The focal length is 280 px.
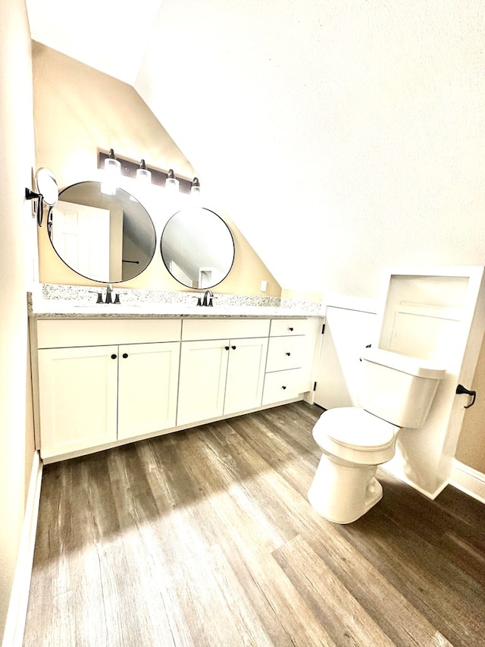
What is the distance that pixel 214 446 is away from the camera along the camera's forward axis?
5.79 feet

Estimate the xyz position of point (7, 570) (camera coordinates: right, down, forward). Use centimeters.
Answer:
(-60, 63, 71)

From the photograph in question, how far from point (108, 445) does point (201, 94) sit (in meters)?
2.07

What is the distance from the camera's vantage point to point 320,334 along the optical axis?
2.39 metres

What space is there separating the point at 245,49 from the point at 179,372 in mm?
1627

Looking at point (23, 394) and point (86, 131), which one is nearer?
point (23, 394)

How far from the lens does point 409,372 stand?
1.42 meters

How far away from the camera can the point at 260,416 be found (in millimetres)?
2219

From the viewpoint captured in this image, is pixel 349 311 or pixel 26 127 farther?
pixel 349 311

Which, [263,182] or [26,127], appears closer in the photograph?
[26,127]

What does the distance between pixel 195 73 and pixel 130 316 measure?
52.0 inches

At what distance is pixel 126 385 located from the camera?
1.54 meters

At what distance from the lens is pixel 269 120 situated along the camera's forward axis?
138 cm

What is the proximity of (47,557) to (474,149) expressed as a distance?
7.07 ft

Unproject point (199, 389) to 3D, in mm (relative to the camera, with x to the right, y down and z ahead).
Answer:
(-282, 435, 1820)

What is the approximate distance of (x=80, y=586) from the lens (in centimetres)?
94

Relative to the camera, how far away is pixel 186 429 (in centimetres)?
193

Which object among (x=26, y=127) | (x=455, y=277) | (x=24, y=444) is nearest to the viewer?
(x=24, y=444)

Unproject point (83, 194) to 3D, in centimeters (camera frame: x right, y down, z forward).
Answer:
(-102, -82, 177)

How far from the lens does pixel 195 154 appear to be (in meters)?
2.01

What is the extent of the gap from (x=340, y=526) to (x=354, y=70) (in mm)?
1882

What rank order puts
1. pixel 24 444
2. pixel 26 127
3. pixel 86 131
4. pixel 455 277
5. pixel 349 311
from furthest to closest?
pixel 349 311, pixel 86 131, pixel 455 277, pixel 26 127, pixel 24 444

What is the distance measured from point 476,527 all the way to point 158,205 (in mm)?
2647
